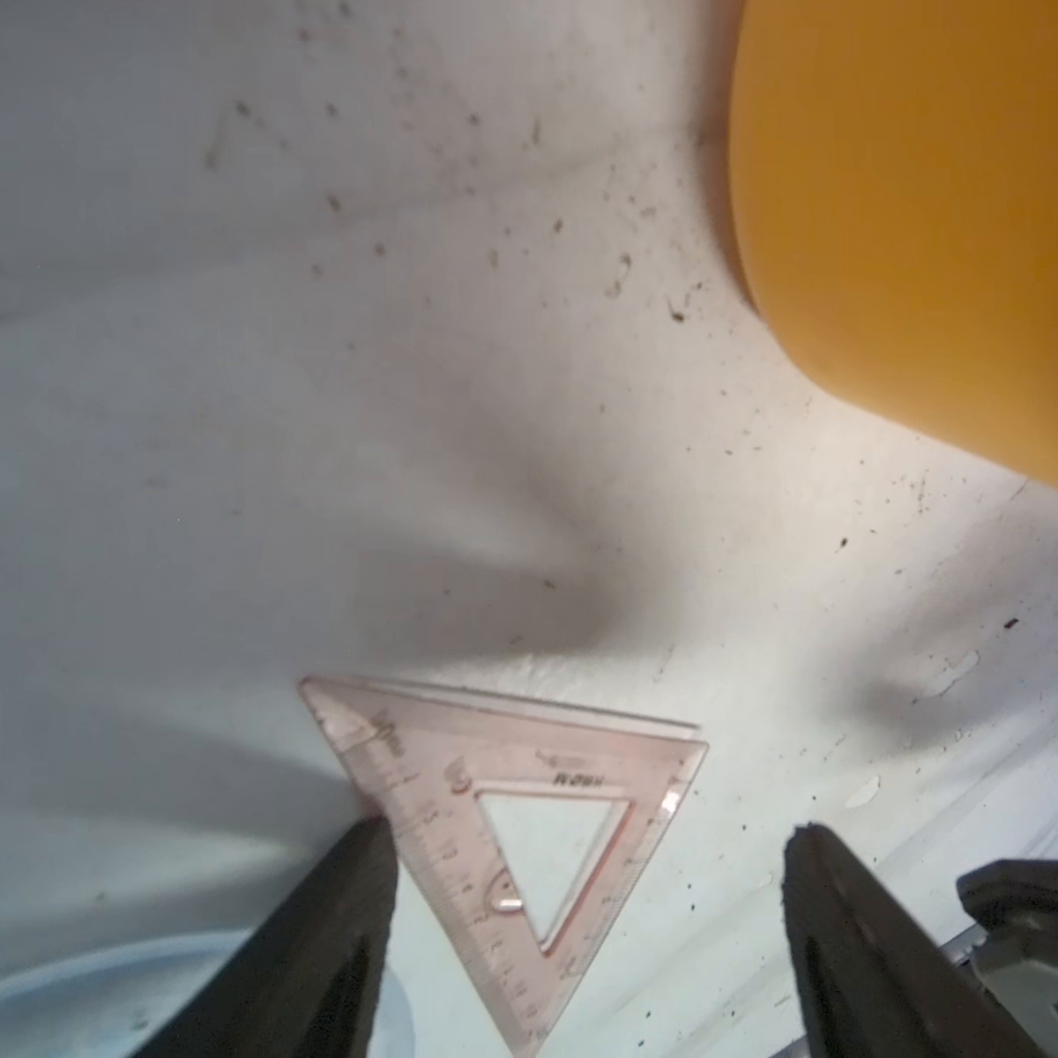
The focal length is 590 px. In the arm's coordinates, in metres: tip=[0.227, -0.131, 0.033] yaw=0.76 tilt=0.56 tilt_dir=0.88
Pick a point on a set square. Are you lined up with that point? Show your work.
Set square: at (545, 747)
Where the gripper would land: (542, 773)
Offset right in the image ≈ 0.001 m
Offset up in the image ≈ 0.006 m
Image right, in the arm's axes = (cos(yaw), sin(yaw)) = (cos(0.76), sin(0.76)) = (0.725, 0.689)
Image up, in the arm's axes = (-sin(yaw), cos(yaw)) = (-0.689, 0.725)
Move = offset right * image right + offset up * image up = 0.001 * (0.725, 0.689) + 0.006 * (-0.689, 0.725) = (-0.003, 0.005) m
Goal = tip + move = (0.227, -0.131) + (-0.003, 0.005) = (0.224, -0.126) m
Length of the move = sqrt((-0.003)^2 + 0.005^2) = 0.006 m
Lined up (within 0.02 m)? 0.006 < 0.02, so yes
